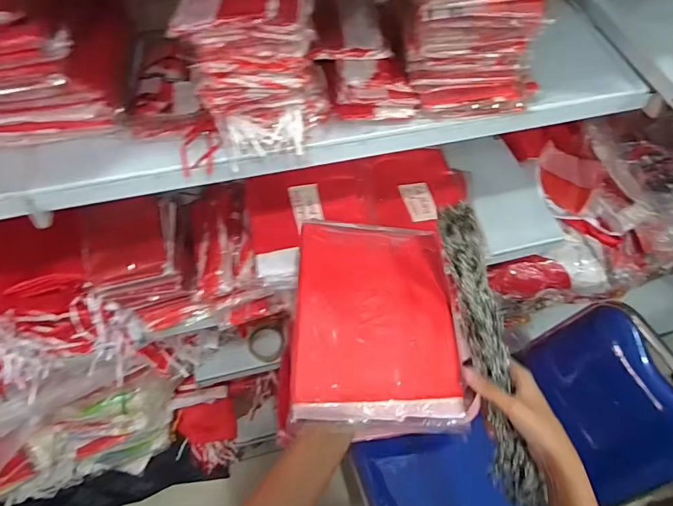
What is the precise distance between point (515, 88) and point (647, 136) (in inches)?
27.02

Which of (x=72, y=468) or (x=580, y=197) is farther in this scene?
(x=72, y=468)

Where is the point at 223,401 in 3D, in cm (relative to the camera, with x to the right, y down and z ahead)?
(-34.3, 45.1, 133.8)

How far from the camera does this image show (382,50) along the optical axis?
59.3 cm

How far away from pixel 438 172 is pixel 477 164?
8.79 inches

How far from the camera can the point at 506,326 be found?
4.688 feet

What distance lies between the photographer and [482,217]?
3.238 ft

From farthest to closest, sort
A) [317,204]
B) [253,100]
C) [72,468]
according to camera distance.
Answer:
[72,468] → [317,204] → [253,100]

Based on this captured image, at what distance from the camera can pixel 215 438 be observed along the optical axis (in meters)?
1.321

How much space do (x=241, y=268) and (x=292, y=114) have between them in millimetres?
354

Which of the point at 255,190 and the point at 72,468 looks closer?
the point at 255,190

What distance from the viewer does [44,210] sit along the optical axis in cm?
55.3

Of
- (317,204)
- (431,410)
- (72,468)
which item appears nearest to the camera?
(431,410)

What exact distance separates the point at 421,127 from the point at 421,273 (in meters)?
0.200

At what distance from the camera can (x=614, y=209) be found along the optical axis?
3.312 ft

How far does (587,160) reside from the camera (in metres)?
1.018

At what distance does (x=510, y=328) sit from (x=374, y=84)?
1.108 meters

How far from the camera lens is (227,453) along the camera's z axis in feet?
4.350

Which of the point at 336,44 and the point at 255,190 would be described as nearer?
the point at 336,44

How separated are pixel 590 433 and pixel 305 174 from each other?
3.349 feet

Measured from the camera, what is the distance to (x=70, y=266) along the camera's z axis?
2.416 ft

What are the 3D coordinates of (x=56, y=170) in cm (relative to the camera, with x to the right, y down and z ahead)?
(-36.0, -10.6, 57.7)

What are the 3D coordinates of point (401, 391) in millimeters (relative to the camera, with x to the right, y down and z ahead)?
(73, 154, 479)
